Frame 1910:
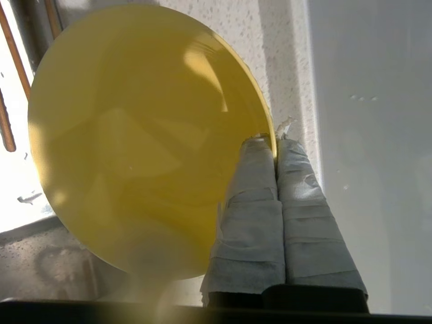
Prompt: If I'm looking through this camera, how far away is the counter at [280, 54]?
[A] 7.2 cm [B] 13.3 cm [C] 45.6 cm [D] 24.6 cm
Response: D

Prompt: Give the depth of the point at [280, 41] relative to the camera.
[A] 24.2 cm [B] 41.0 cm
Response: A

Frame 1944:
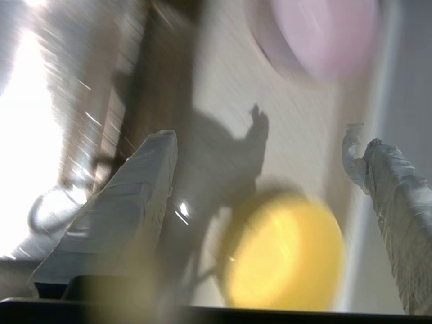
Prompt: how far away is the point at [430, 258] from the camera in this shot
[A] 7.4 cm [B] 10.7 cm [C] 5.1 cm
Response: A

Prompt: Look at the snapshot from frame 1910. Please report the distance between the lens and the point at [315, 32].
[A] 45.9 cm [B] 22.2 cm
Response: B

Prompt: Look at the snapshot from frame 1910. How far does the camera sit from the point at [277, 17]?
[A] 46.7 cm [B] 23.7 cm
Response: B

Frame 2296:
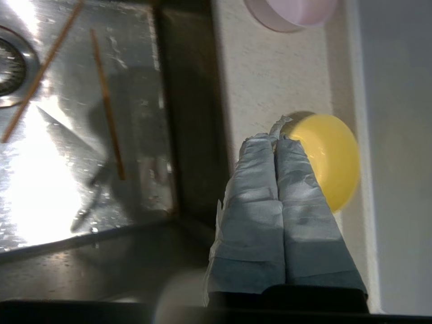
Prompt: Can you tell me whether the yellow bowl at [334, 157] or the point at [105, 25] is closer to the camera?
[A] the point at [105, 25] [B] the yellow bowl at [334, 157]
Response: B

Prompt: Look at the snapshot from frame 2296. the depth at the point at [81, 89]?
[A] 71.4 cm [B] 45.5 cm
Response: B

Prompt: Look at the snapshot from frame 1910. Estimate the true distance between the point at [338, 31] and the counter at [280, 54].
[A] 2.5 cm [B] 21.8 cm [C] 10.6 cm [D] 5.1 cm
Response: D

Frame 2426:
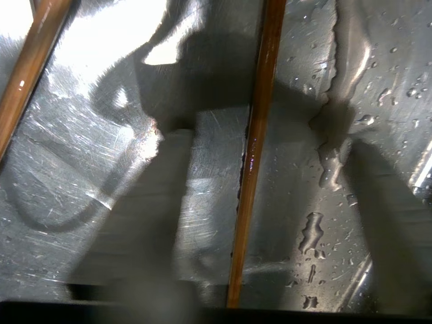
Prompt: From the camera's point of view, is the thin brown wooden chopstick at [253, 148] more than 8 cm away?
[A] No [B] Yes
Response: B

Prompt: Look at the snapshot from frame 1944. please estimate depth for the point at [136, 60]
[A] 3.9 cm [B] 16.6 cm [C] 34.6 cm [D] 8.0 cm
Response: C

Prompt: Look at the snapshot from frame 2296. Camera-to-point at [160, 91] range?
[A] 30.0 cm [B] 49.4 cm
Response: B

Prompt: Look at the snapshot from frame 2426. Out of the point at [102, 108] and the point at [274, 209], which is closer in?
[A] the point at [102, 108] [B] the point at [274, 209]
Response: A

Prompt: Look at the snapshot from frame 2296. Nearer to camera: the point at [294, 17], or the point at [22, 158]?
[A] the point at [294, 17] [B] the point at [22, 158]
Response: A

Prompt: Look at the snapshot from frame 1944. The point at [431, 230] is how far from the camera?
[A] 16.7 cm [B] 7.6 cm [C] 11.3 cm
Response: B

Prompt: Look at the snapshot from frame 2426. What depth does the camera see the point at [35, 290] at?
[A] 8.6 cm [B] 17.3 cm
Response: B

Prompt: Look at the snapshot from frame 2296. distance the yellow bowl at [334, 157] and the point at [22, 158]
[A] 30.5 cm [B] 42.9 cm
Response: B

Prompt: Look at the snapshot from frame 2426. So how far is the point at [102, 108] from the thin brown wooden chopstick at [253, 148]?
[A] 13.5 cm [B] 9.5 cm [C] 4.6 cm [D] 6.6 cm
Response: D

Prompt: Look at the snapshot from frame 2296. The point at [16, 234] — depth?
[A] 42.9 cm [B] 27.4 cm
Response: A

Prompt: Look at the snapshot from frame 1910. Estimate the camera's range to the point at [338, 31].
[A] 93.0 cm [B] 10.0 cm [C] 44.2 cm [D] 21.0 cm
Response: D

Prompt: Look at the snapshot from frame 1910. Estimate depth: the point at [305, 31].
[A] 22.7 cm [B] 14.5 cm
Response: A

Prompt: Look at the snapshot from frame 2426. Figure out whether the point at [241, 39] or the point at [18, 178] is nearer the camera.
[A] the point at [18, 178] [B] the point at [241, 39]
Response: B

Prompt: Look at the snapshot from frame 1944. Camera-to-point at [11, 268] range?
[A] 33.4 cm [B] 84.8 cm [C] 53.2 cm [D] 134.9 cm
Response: A

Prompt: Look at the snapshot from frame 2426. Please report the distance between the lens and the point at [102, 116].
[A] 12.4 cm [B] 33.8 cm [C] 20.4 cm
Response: A

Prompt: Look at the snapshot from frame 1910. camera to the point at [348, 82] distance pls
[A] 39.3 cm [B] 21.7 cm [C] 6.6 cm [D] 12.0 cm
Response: B

